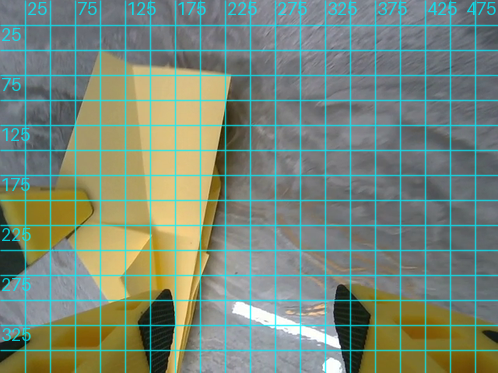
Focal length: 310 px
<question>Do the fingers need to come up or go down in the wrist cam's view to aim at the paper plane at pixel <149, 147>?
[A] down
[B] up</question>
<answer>[B] up</answer>
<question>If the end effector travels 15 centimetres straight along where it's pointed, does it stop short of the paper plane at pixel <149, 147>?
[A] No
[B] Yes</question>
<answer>[A] No</answer>
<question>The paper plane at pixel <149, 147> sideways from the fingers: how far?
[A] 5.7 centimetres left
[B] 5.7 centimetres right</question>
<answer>[A] 5.7 centimetres left</answer>
